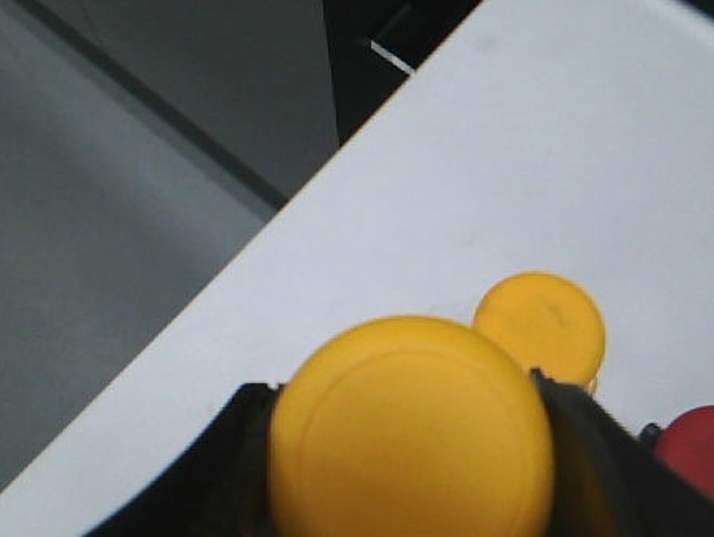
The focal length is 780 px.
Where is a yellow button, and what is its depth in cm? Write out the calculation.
Position in the image: (413, 491)
Endpoints: (269, 472), (553, 472)
Size in the image = 553 − 269 = 284 px
Actual size ≈ 3.8 cm
Distance = focal length × actual size ÷ size in the image = 780 × 3.8 ÷ 284 = 10.4 cm
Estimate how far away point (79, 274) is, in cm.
113.4
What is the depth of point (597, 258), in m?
0.315
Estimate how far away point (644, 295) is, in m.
0.309
